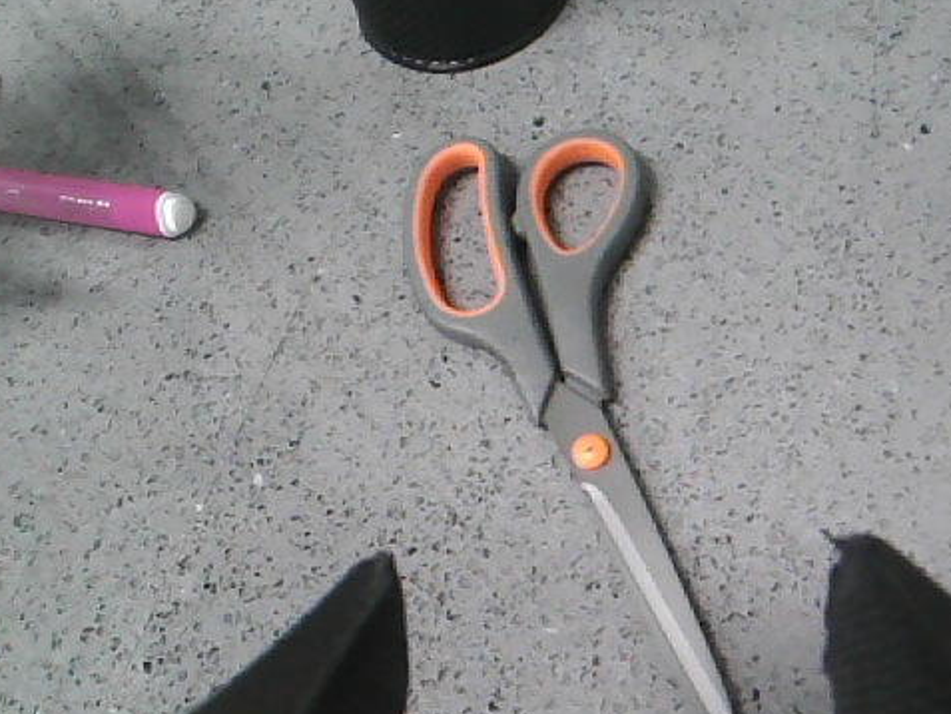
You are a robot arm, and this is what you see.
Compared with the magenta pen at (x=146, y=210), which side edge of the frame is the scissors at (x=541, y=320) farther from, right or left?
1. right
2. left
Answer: 2. left
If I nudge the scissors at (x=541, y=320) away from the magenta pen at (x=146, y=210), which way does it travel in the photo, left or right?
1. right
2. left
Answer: 1. right
